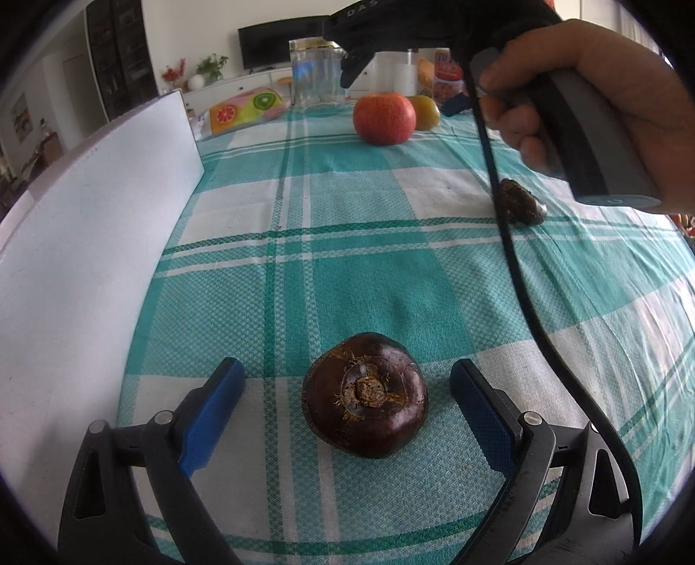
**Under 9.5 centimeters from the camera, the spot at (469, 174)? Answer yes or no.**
No

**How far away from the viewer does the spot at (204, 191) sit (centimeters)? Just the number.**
21.6

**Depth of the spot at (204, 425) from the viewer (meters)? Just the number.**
0.071

